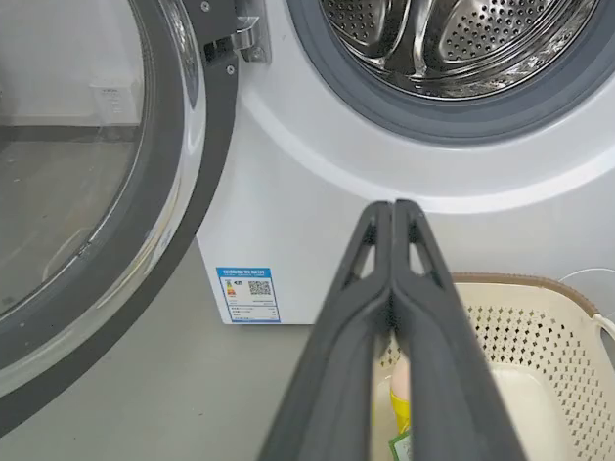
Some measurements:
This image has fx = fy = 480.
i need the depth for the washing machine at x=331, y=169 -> 52.2 centimetres
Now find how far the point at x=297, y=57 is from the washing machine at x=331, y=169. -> 12.6 centimetres
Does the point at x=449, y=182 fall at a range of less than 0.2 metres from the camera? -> Nope
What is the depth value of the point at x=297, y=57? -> 45.5 centimetres
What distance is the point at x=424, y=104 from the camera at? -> 48.7 centimetres
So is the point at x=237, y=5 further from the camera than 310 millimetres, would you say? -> Yep
